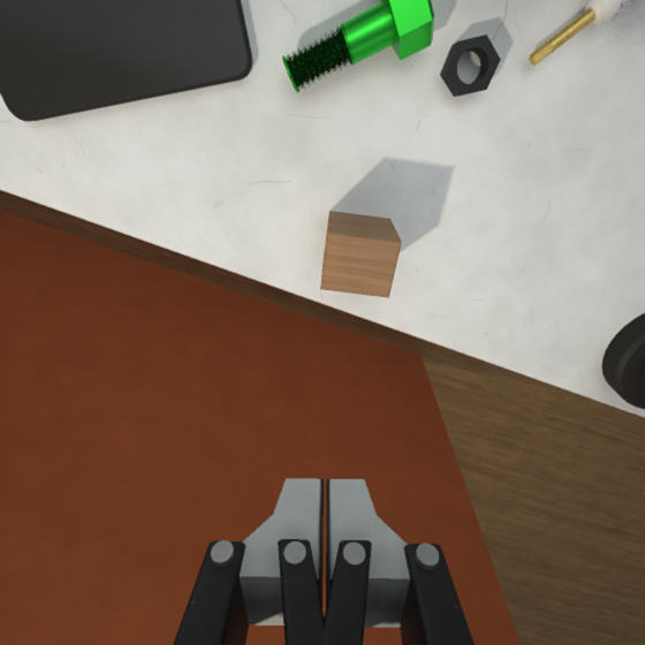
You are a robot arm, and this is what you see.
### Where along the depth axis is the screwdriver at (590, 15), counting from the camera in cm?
20.0 cm.

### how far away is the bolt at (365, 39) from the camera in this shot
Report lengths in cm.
It's about 19.8 cm away.

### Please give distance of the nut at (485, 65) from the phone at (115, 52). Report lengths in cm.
About 20.8 cm apart.

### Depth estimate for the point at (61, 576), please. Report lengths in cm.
Roughly 37.5 cm.

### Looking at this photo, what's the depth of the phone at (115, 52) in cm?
About 21.8 cm.

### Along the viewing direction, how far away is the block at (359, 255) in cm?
Maybe 22.0 cm.

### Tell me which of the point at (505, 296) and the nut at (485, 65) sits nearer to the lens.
It looks like the nut at (485, 65) is nearer.

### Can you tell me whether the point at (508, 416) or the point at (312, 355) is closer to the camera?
The point at (312, 355).

